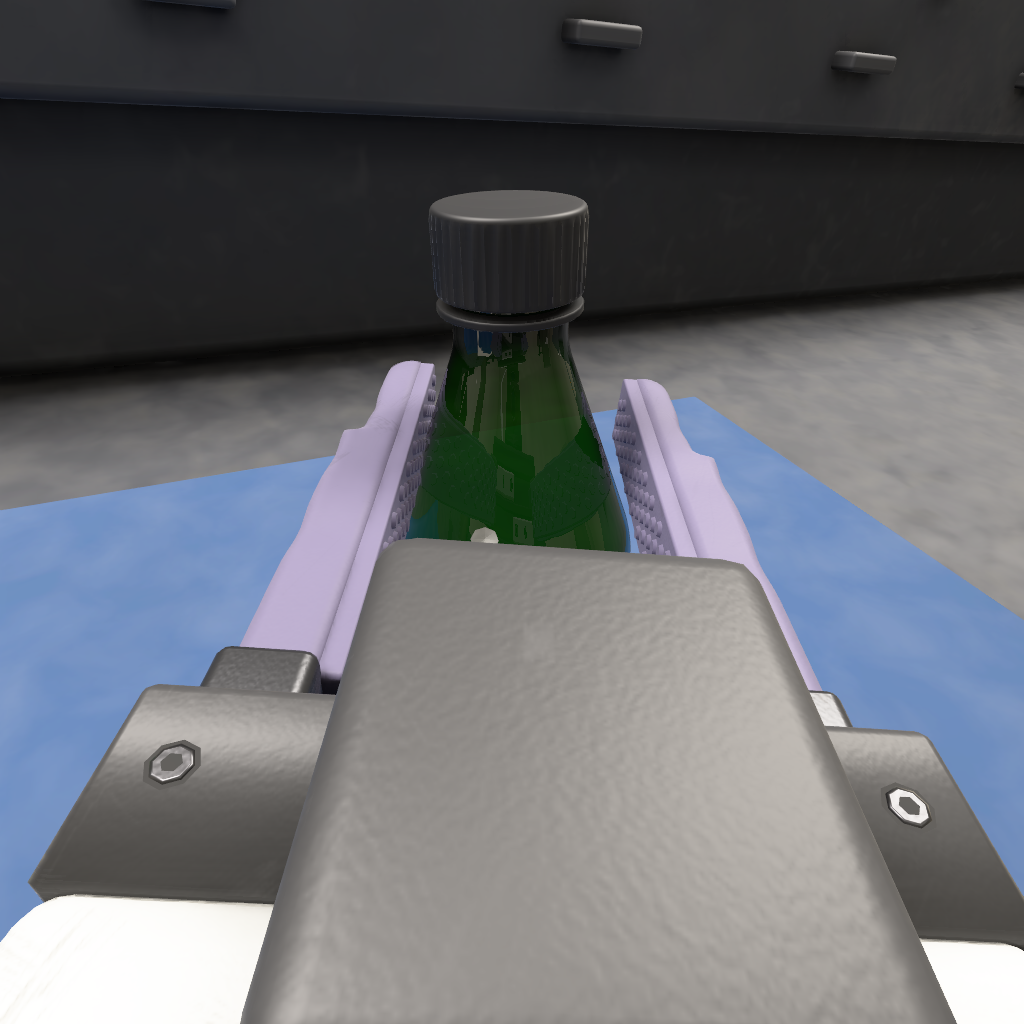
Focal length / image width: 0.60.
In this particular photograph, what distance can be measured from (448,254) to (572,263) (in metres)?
0.023

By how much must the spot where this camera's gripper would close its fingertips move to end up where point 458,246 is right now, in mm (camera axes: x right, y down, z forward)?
(-13, -18, -54)

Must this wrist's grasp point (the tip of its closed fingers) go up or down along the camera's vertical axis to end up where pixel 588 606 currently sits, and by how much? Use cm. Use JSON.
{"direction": "down", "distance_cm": 3.6}

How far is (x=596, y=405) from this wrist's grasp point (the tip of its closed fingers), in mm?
407

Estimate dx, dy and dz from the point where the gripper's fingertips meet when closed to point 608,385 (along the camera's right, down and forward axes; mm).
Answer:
(87, -90, 431)

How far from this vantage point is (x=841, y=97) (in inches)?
25.14

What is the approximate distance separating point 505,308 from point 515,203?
0.80 inches

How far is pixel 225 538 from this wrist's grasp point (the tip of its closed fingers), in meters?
0.254

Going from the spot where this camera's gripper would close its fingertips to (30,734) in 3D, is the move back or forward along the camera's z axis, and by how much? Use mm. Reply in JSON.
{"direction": "forward", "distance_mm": 85}

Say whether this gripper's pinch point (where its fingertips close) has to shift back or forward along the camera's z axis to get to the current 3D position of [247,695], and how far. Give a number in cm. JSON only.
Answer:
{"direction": "back", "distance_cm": 10.3}

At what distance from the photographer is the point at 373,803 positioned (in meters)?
0.033

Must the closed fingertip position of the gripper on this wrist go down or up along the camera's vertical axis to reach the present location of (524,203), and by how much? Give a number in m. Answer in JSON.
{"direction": "up", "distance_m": 0.028}

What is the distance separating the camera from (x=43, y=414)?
478mm

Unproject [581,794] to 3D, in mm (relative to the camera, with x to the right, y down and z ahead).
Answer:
(4, 15, 34)

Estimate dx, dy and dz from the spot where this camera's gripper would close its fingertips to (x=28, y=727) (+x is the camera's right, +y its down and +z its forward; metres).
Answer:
(-0.197, 0.115, 0.088)

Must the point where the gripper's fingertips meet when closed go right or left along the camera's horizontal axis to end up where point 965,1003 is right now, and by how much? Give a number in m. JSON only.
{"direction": "right", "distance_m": 0.029}

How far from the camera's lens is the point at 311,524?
0.103 m

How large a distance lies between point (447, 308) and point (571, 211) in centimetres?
2.9

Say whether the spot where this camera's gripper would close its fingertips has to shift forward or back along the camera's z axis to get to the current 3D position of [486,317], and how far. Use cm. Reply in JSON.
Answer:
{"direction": "back", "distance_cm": 4.7}

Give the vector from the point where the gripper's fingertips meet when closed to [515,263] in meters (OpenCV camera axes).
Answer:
(-0.003, -0.014, -0.055)
